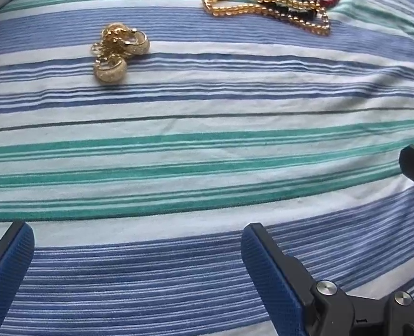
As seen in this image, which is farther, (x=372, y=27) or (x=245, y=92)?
(x=372, y=27)

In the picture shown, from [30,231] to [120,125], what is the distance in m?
0.09

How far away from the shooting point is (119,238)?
0.467 feet

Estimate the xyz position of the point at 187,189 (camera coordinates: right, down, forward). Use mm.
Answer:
(-11, 12, 164)

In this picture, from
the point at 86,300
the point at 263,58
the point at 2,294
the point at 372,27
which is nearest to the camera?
the point at 2,294

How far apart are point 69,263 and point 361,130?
0.22 metres

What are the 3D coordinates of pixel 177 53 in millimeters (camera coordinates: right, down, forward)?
(-20, -84, 209)

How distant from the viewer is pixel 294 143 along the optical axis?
0.20 metres

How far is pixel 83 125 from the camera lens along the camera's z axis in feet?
0.55

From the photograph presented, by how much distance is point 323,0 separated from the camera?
0.30 metres

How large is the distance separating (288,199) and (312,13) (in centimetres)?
21.7

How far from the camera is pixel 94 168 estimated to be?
156mm

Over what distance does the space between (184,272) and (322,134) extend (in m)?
0.13

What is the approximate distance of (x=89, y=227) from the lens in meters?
0.14

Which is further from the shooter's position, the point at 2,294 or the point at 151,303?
the point at 151,303

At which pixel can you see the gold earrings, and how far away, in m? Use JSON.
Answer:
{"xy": [117, 51], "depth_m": 0.194}

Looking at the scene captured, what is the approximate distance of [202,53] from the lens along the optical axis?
8.46 inches

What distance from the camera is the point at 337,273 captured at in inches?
6.29
